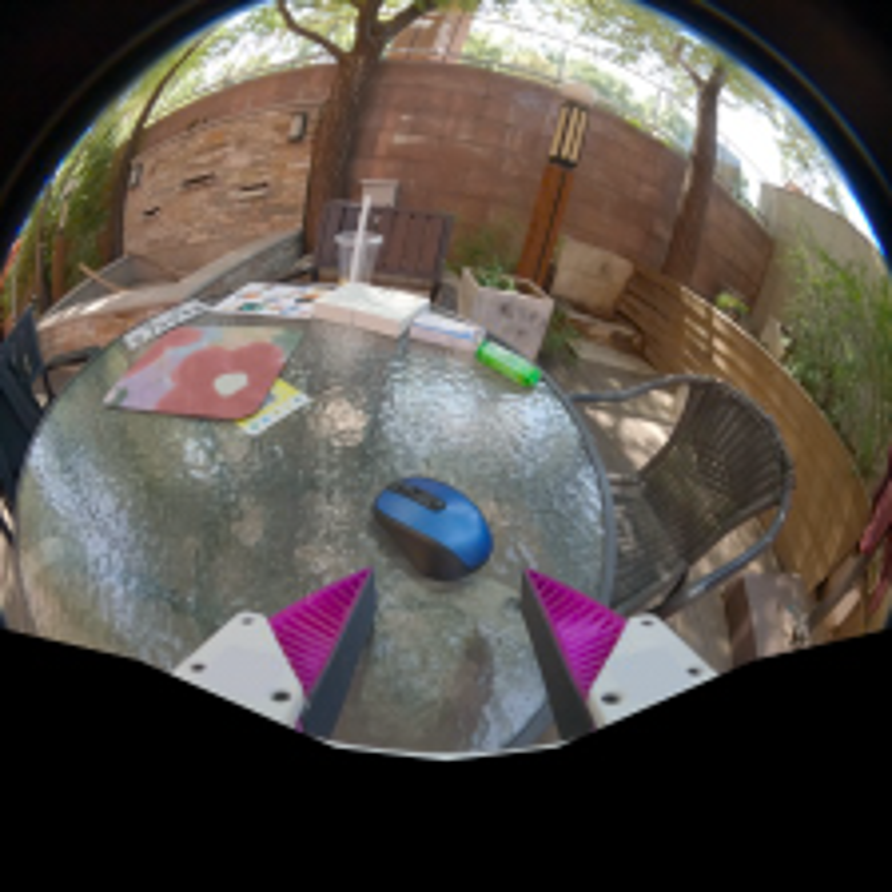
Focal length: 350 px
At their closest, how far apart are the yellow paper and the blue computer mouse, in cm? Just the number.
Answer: 14.2
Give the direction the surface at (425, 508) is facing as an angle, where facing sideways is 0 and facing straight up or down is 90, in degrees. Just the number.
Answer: 75
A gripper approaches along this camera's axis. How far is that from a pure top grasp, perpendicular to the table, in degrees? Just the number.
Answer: 49
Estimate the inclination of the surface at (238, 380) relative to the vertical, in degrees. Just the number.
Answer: 90
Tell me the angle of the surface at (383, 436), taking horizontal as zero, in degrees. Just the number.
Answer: 0
